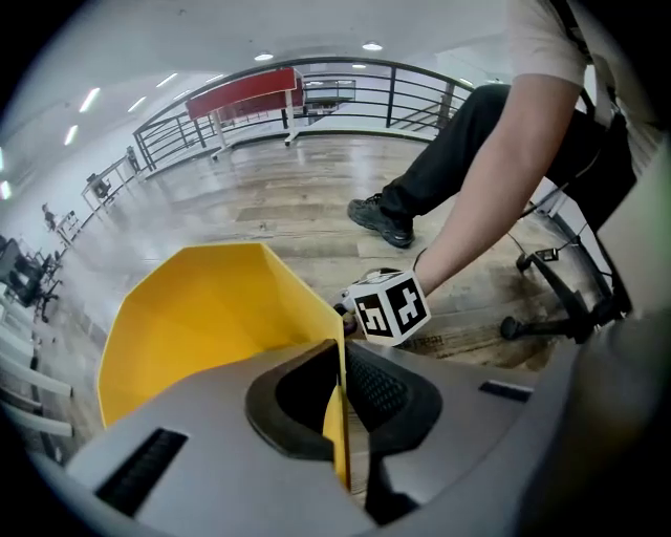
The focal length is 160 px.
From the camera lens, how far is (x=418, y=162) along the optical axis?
0.36 metres

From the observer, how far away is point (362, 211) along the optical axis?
55.9cm

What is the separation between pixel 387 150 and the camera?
126.1 cm

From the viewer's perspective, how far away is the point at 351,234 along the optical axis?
1.836ft

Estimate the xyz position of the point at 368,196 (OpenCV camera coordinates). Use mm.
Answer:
(155, -319, 720)

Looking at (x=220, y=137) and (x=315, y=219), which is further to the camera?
(x=220, y=137)

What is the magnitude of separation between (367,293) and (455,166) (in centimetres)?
37.6

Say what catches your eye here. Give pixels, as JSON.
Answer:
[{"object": "thin yellow wall", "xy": [338, 420]}]

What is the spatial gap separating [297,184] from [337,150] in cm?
71.1

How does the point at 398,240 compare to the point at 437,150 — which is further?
the point at 398,240

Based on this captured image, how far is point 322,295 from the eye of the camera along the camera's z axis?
417mm

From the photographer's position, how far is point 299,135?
168.1 centimetres

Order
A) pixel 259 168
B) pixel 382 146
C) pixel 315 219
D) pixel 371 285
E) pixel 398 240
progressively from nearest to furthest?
pixel 371 285
pixel 398 240
pixel 315 219
pixel 259 168
pixel 382 146

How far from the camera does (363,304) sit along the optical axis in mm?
189

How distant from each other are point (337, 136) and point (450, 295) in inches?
79.37

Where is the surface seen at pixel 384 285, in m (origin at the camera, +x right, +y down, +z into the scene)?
(0.051, 0.024, 0.163)

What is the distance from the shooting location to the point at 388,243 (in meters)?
0.53

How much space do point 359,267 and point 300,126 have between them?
7.922 feet
